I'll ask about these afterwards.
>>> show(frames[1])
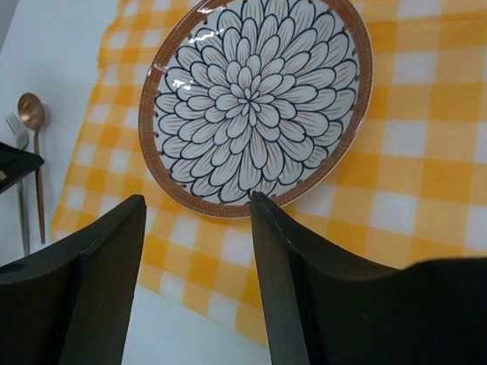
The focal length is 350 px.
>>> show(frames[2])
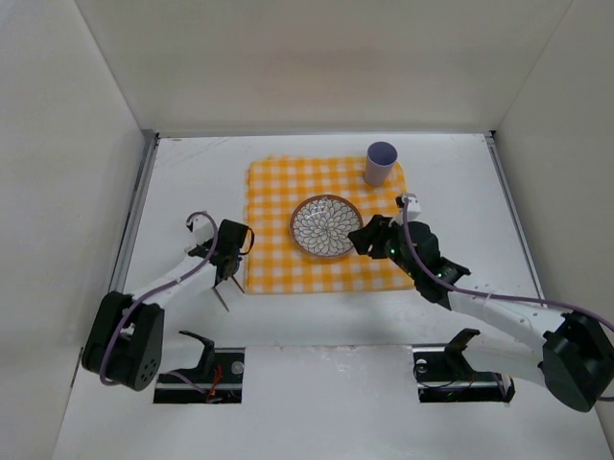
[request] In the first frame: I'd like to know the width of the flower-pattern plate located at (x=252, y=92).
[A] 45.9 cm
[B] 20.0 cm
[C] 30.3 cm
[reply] [B]
